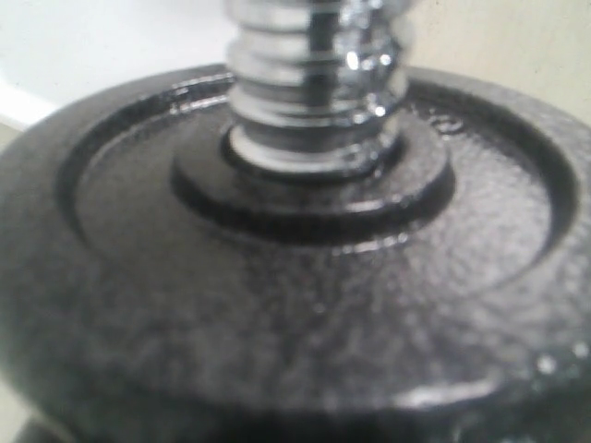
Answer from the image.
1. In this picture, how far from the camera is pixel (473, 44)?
22.5 cm from the camera.
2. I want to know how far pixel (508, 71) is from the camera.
Roughly 22.3 cm.
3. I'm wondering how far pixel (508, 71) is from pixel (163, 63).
Roughly 17.5 cm in a straight line.
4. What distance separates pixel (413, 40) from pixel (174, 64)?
I'd say 12.4 cm.
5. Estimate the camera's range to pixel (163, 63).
Somewhere near 24.4 cm.
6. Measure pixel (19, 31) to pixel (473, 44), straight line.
Roughly 24.5 cm in a straight line.
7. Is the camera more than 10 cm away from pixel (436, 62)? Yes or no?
Yes
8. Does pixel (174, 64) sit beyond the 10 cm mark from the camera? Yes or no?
Yes
